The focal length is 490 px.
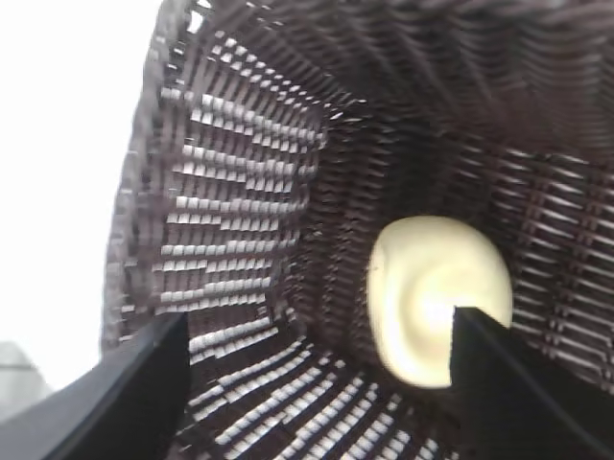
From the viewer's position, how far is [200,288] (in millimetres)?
239

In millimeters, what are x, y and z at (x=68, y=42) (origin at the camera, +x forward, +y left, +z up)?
(438, 213, 156)

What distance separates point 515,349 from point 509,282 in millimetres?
111

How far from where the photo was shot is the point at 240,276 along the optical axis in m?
0.253

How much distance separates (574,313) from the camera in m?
0.187

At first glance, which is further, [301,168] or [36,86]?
[36,86]

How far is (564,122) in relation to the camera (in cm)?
16.0

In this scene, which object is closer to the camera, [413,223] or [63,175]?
[413,223]

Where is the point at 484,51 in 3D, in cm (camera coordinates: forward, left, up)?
(13.6, -4.8, 4.6)

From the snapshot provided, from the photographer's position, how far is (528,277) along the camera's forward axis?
196mm

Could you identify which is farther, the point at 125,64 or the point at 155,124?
the point at 125,64

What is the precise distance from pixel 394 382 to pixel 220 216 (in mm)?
111

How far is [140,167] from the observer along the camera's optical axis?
0.675ft

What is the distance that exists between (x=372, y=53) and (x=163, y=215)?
112 mm

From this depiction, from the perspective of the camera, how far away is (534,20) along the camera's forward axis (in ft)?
0.373

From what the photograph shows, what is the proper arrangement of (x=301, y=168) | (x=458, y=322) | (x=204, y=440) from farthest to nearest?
(x=301, y=168) → (x=204, y=440) → (x=458, y=322)

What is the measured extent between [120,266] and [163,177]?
44 millimetres

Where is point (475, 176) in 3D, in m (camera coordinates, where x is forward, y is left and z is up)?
(0.211, -0.070, 0.018)

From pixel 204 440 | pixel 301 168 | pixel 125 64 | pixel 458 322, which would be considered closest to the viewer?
pixel 458 322

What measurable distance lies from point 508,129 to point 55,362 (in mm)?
402

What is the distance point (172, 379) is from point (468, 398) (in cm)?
6.6

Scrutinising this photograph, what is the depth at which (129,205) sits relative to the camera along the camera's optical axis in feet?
0.688

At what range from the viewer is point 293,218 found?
25.8cm
